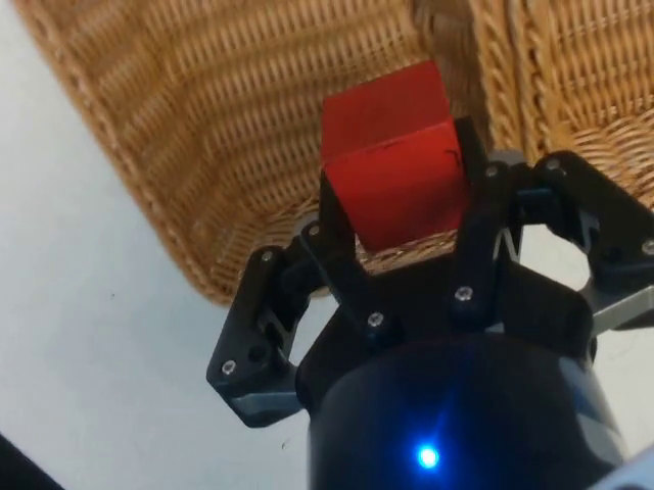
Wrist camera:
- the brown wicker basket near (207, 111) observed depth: 35.6cm
